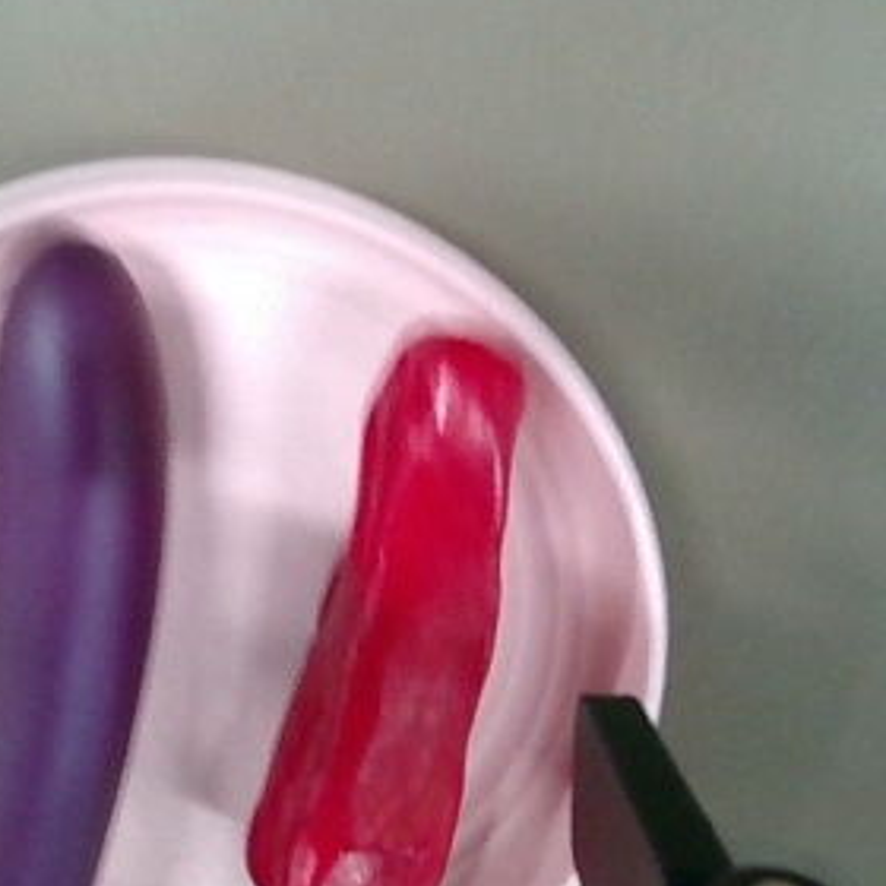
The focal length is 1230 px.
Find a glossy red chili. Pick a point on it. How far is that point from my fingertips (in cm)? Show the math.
Where the fingertips would meet: at (214, 762), depth ≈ 16.4 cm
Glossy red chili: at (355, 821), depth ≈ 23.7 cm
Forward = object depth - fingertip depth = 23.7 - 16.4 = 7.3 cm
Right of the fingertips ≈ 2.3 cm
Down from the fingertips ≈ 3.9 cm
Total distance = √(forward² + right² + down²) = √(7.3² + 2.3² + 3.9²) = 8.6 cm
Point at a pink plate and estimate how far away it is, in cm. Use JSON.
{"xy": [286, 286], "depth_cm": 26.3}
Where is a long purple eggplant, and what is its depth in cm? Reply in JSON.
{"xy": [80, 444], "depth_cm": 23.3}
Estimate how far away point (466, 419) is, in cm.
22.4
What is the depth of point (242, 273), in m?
0.263
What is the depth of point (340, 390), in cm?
26.9
